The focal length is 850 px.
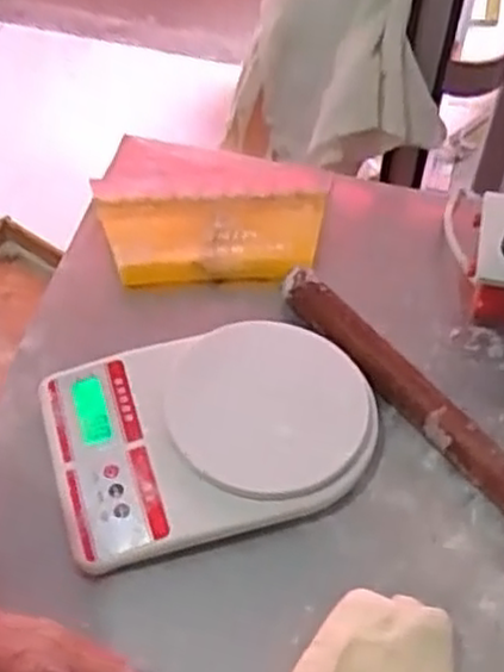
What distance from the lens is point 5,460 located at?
57.7 cm

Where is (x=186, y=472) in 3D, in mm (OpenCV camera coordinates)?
(-43, 89, 548)

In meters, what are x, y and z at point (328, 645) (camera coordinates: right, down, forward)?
(0.044, 0.179, 0.472)

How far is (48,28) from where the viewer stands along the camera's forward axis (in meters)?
2.189

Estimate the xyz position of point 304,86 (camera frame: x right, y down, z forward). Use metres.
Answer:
(0.051, -0.238, 0.861)

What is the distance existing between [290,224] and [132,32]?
1738 millimetres

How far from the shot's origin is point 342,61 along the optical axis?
0.818 meters

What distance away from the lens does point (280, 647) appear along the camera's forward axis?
1.663 ft

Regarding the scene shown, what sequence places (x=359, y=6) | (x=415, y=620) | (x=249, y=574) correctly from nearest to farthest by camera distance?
1. (x=415, y=620)
2. (x=249, y=574)
3. (x=359, y=6)

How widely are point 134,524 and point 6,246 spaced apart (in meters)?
0.750

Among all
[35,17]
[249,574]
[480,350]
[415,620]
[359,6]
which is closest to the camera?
[415,620]

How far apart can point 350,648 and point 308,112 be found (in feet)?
1.818

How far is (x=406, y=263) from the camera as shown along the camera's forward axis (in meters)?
0.704

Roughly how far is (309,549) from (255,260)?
0.777 feet

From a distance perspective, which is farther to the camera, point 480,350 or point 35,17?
point 35,17

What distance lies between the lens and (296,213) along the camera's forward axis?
70.7cm

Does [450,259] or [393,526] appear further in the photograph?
[450,259]

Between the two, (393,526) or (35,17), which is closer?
(393,526)

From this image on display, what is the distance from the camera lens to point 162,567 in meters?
0.540

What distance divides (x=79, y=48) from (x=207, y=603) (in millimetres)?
1815

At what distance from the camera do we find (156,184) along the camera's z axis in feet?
2.423

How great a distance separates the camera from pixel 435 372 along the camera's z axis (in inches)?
24.88

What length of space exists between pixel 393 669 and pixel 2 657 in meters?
0.213
